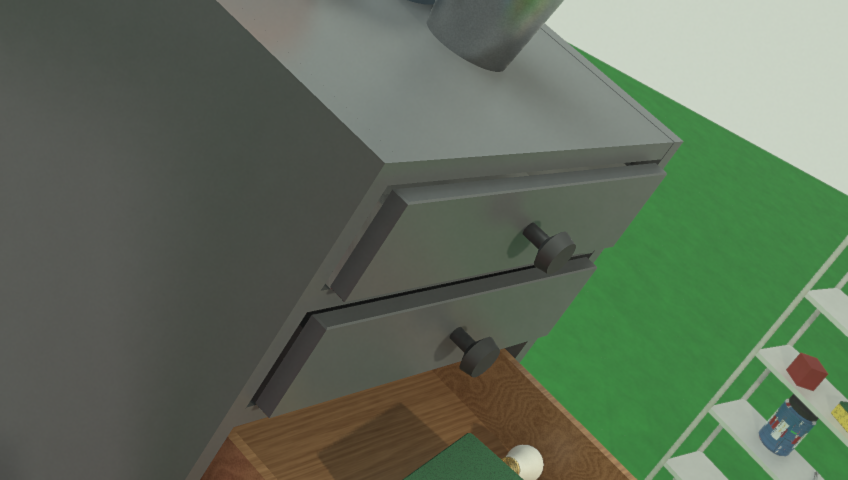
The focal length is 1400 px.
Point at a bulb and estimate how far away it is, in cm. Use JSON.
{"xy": [525, 461], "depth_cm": 98.3}
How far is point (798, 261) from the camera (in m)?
5.04
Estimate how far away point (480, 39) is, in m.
0.85
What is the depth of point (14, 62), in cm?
81.1
